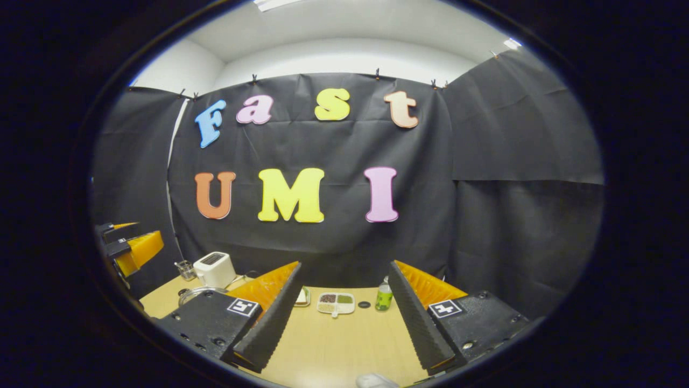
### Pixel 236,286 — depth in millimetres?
633

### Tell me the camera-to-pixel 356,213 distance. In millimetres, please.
868

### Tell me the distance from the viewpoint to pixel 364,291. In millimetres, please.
720

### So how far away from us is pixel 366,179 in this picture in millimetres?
867

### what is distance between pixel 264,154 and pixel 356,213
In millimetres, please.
612

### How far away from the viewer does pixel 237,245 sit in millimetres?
805

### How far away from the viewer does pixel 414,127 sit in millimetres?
851

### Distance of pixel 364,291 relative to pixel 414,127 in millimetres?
1020

